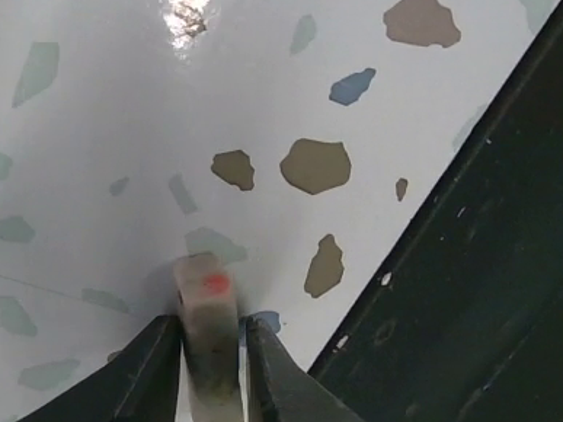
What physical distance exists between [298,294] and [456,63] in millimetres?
72

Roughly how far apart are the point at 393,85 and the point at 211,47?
0.150ft

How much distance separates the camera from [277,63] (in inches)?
5.01

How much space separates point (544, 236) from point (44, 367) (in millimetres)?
147

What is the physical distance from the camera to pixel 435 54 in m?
0.14

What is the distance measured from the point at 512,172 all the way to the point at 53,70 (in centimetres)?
12.1

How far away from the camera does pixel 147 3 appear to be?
11.3 centimetres

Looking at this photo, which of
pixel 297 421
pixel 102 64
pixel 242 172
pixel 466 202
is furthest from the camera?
pixel 466 202

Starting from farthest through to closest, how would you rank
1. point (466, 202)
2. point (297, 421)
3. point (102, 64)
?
point (466, 202) → point (102, 64) → point (297, 421)

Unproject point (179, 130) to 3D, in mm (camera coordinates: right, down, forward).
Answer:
(-23, -18, 126)

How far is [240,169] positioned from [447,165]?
0.06 metres

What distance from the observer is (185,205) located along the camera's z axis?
135 millimetres

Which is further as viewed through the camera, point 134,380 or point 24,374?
point 24,374

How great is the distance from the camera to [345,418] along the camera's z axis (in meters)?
0.08

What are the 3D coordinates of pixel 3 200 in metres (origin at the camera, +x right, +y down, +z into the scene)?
(-0.061, -0.002, 0.120)

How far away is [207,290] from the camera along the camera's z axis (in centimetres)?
12.6

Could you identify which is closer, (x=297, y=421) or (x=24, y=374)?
(x=297, y=421)

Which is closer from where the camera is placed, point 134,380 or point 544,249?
point 134,380

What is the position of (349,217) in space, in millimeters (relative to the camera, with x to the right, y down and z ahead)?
(18, 2, 152)

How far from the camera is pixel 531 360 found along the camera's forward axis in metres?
0.20

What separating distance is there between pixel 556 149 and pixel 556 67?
23 mm

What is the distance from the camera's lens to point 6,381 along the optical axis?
5.49 inches

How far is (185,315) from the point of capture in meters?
0.13
